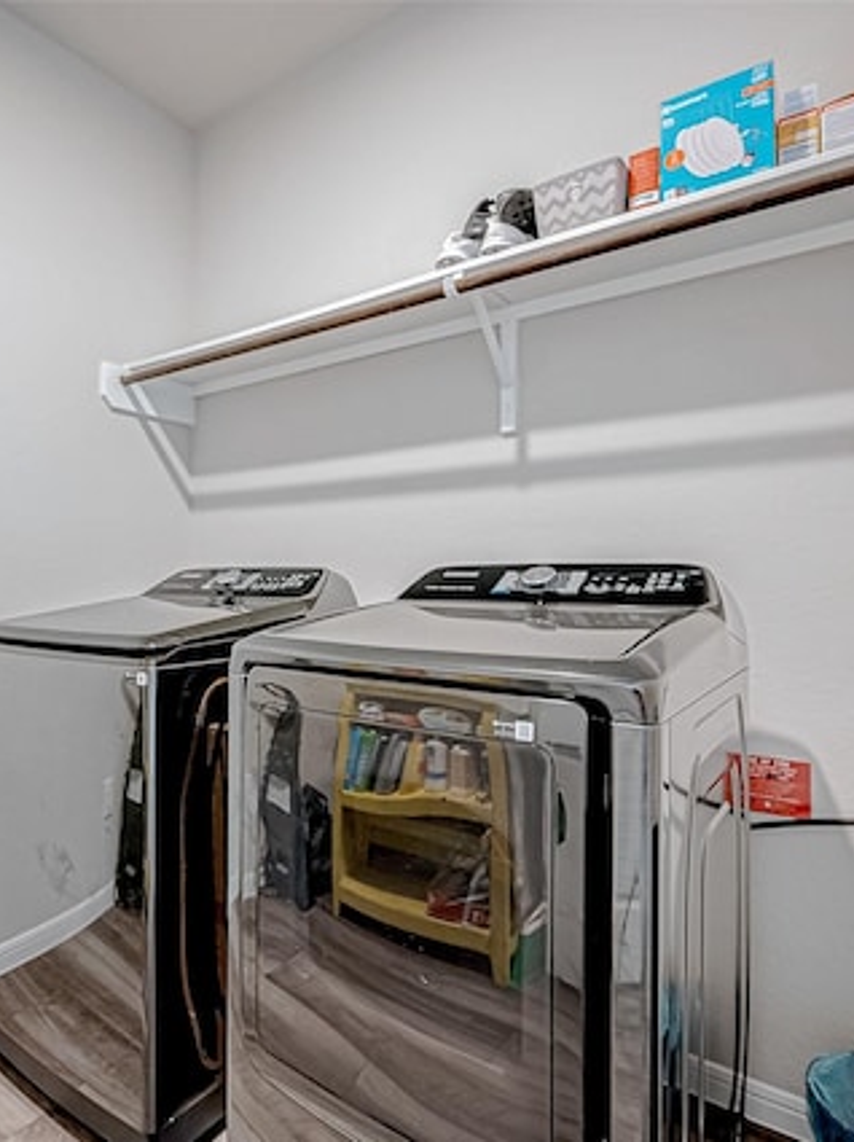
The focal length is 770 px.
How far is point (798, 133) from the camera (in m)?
1.35
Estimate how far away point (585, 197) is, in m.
1.58
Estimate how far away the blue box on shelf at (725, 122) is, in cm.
139.8
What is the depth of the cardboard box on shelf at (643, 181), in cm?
153.9
